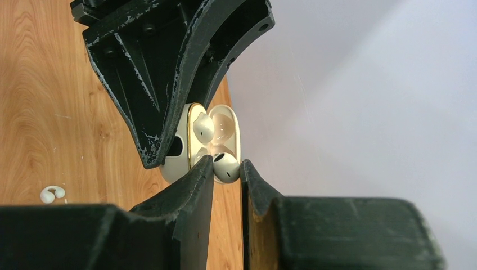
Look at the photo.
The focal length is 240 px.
> Identify whether the charging case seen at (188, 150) is left or right of the gripper in the image. Use a full sentence.
To grasp the charging case, the jaws have to slide left.
> How far must the fingertips go to be at the glossy white earbud seen at (225, 164)? Use a full sentence.
The separation between the fingertips and the glossy white earbud seen at (225, 164) measures 0.7 centimetres.
